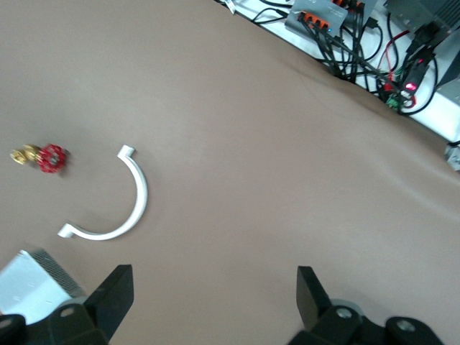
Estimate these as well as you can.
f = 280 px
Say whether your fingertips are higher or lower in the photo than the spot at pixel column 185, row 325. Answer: higher
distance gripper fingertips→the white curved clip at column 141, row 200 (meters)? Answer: ~0.358 m
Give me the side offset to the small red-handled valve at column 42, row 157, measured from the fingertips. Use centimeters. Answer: left 31.1 cm
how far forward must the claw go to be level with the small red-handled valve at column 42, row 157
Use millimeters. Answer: ~308 mm
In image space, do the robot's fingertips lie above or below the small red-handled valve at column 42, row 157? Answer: below
